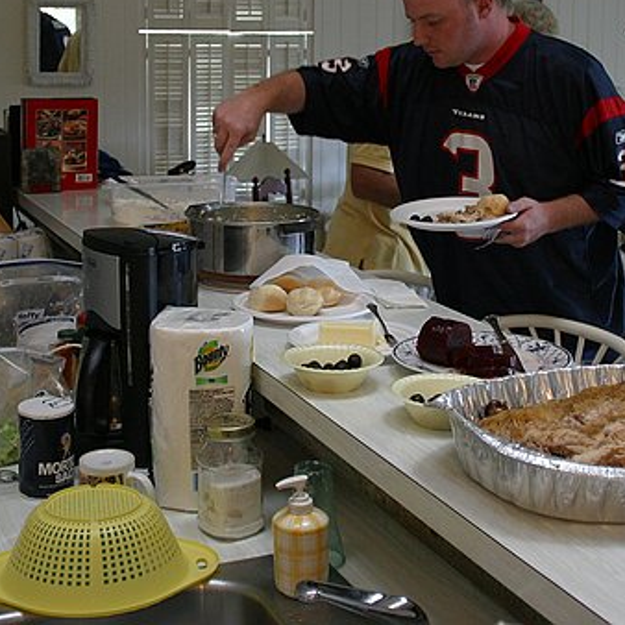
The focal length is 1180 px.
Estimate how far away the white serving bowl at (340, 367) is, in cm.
174.3
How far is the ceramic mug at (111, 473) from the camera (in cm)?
169.8
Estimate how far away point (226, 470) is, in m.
1.682
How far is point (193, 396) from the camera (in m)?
1.731
